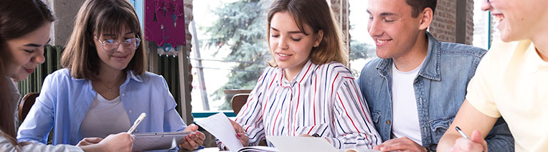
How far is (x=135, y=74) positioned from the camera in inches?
97.8

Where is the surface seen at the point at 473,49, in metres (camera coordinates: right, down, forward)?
(0.74, -0.10, 2.07)

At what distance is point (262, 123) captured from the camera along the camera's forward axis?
238 centimetres

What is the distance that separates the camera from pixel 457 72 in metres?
2.04

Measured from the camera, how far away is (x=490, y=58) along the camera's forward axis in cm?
156

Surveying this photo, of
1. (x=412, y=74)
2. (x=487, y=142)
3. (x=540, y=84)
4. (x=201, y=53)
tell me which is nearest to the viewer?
(x=540, y=84)

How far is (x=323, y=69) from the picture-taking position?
7.11ft

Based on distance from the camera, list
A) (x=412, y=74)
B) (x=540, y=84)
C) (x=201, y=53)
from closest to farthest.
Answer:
(x=540, y=84)
(x=412, y=74)
(x=201, y=53)

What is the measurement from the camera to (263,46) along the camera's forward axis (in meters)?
6.32

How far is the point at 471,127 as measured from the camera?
1610 mm

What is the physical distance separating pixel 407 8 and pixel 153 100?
118cm

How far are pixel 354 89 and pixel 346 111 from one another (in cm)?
13

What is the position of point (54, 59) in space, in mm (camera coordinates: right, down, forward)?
(-1318, -101, 3426)

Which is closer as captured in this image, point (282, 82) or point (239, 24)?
point (282, 82)

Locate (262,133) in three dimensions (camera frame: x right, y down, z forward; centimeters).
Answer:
(-4, 24, 231)

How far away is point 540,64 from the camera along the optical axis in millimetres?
1369

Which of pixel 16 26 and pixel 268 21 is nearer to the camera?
pixel 16 26

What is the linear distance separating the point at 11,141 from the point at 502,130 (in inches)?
57.8

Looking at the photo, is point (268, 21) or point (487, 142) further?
point (268, 21)

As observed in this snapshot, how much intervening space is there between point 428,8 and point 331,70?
0.46 metres

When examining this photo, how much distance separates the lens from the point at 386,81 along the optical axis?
215 cm

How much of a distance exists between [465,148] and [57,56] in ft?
9.10

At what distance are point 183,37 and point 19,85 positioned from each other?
119 centimetres
